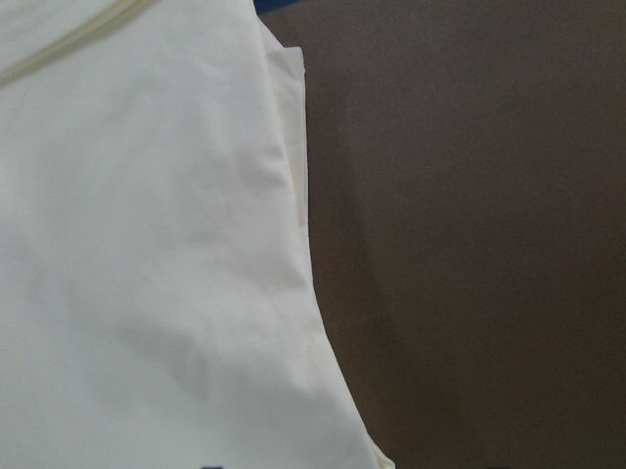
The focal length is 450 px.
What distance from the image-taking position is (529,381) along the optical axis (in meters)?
0.190

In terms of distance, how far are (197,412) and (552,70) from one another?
22.1 cm

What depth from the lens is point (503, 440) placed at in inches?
7.44

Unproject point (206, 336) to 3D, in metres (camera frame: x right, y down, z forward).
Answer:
(-0.049, 0.047, 0.207)

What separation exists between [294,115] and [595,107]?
13.2 cm

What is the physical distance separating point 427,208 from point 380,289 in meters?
0.042

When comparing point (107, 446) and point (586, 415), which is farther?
point (107, 446)

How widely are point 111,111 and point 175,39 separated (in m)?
0.048

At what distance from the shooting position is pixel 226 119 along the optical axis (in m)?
0.215

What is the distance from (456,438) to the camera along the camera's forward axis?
0.628 ft

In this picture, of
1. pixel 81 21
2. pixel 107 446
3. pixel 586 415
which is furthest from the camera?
pixel 81 21

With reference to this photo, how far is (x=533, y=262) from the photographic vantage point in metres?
0.194

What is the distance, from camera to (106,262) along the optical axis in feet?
0.704

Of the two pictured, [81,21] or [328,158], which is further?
[81,21]

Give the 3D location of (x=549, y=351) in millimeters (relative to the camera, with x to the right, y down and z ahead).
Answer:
(99, 50, 190)

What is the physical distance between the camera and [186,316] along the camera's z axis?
20.9cm

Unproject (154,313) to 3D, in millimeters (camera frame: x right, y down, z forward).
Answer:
(-74, 37, 210)

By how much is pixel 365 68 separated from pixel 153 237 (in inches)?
5.01

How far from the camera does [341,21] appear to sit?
8.43 inches

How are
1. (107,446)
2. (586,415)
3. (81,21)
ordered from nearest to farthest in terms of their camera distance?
(586,415), (107,446), (81,21)

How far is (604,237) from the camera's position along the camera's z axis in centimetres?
19.1

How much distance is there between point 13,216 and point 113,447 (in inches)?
4.79
